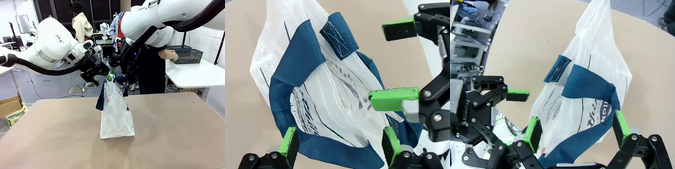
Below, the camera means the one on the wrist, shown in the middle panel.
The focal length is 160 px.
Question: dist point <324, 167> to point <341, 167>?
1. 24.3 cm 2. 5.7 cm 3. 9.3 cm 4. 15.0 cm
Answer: 2. 5.7 cm

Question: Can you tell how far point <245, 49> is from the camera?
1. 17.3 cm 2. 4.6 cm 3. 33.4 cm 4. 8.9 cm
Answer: 3. 33.4 cm

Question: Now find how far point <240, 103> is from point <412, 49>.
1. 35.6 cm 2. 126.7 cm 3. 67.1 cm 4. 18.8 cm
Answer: 3. 67.1 cm

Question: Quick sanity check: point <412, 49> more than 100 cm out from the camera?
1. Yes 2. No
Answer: 2. No

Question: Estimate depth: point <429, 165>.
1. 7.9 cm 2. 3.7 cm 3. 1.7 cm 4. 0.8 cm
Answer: 1. 7.9 cm

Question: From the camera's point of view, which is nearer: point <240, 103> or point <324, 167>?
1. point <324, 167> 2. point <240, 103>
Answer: 2. point <240, 103>

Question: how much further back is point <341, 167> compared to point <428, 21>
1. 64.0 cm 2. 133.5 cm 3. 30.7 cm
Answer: 3. 30.7 cm

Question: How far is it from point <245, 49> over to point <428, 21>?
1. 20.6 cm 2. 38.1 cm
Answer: 2. 38.1 cm

